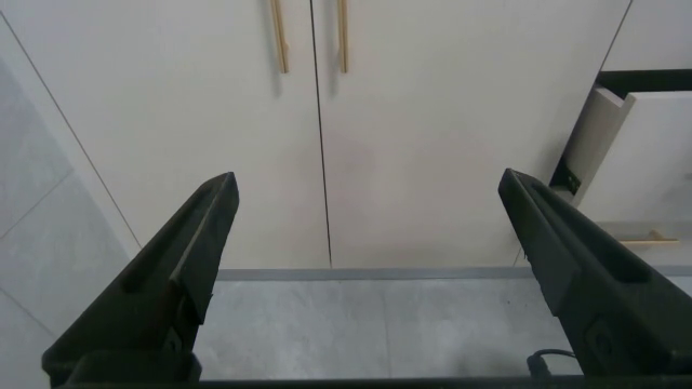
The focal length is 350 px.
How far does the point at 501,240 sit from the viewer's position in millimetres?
748

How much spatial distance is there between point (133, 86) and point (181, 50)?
0.102 metres

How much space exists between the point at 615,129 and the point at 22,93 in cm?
88.6

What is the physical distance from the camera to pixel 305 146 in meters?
0.591

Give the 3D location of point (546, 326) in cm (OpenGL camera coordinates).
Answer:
(45.4, -29.8, -80.3)

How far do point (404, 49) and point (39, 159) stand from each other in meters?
0.597

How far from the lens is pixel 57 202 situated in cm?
58.5

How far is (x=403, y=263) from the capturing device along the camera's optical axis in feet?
2.593

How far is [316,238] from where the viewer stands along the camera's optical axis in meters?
0.734

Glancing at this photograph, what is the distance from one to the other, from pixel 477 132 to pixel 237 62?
38.8 cm

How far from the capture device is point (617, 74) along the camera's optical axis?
51.8 cm

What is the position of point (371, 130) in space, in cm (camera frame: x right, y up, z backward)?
(3.7, 11.0, -57.3)

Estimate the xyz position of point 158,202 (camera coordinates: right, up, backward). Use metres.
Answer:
(-0.363, -0.009, -0.665)

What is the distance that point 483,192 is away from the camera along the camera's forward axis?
663 millimetres

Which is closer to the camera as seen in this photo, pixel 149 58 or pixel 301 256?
pixel 149 58

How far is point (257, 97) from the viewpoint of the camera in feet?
1.754

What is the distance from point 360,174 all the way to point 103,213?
1.677 feet

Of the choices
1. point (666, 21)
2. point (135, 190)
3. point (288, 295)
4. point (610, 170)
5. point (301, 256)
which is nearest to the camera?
point (666, 21)

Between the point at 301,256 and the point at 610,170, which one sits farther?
the point at 301,256

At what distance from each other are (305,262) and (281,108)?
366 mm

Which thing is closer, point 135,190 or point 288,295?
point 135,190

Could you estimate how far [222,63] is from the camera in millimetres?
500

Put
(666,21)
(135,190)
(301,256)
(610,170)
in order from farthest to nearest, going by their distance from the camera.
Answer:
(301,256) → (135,190) → (610,170) → (666,21)
